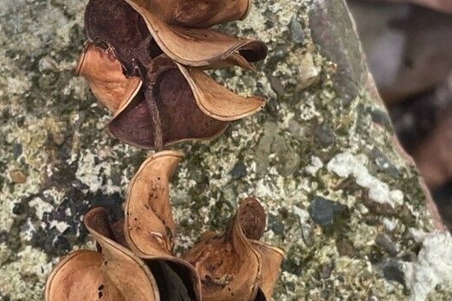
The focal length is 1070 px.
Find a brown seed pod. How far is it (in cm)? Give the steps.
Location: (165, 290)
Edge pixels: (47, 285), (270, 296)
Span in the image = √((270 − 47)² + (296 − 285)²) = 223 px
True span ≈ 6.1 cm
Distance from the camera = focal length × true span / span in the image = 1070 × 6.1 / 223 = 29.3 cm
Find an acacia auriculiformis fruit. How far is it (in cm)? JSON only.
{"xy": [165, 52], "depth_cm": 29.3}
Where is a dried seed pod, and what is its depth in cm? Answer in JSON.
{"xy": [160, 257], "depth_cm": 27.6}
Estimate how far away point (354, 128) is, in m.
0.36
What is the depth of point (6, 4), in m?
0.36
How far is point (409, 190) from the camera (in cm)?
36.4
